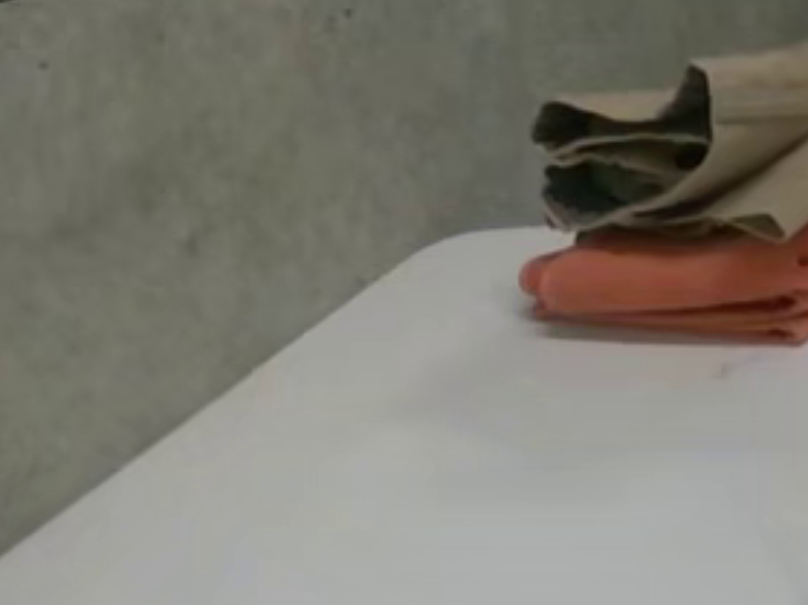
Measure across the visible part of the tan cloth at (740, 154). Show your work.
Actual span: about 8.8 cm
Edge pixels: (720, 57), (756, 233)
Span in the image = sqrt((756 - 720)^2 + (233 - 57)^2) = 180 px
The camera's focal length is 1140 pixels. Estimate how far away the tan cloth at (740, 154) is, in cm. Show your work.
Distance from the camera = focal length * actual span / span in the image = 1140 * 8.8 / 180 = 55.7 cm
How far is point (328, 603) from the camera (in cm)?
50.7
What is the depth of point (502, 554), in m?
0.497
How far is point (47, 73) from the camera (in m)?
0.738
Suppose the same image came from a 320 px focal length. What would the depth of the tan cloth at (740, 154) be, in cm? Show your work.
Distance from the camera = focal length * actual span / span in the image = 320 * 8.8 / 180 = 15.6 cm
